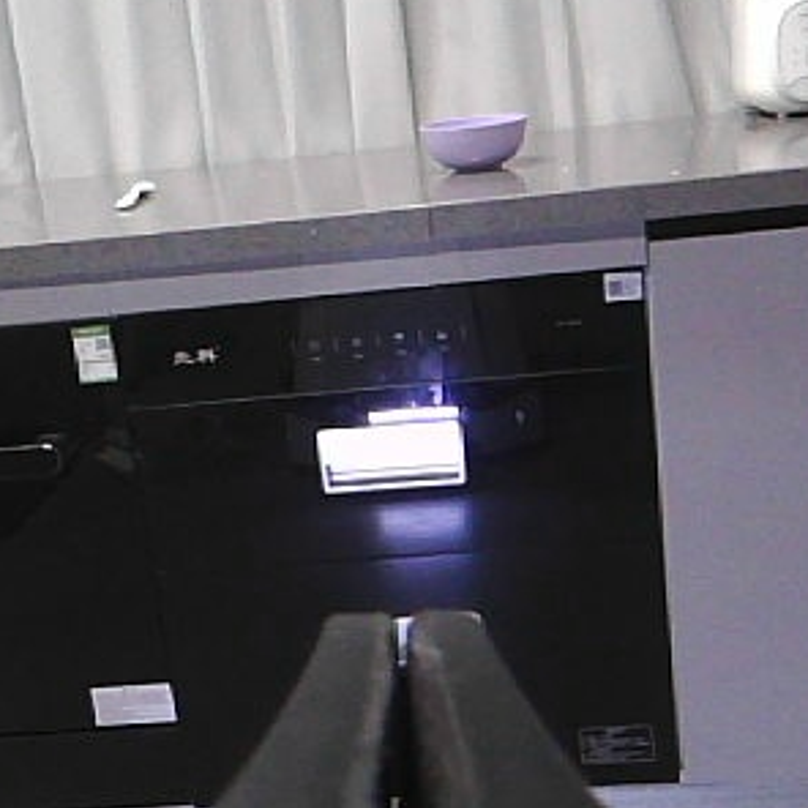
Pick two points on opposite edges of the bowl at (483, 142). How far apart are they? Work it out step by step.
Real span ~ 11.4 cm
Endpoints: (428, 147), (523, 139)
Apparent span = sqrt((523 - 428)**2 + (147 - 139)**2) = 95 px
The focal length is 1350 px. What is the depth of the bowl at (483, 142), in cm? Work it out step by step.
Depth = focal length * real span / apparent span = 1350 * 11.4 / 95 = 162.0 cm
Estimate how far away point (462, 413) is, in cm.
149.7
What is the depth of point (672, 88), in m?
1.983
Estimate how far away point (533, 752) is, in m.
0.093
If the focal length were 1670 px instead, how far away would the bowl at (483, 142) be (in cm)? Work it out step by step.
Depth = focal length * real span / apparent span = 1670 * 11.4 / 95 = 200.4 cm
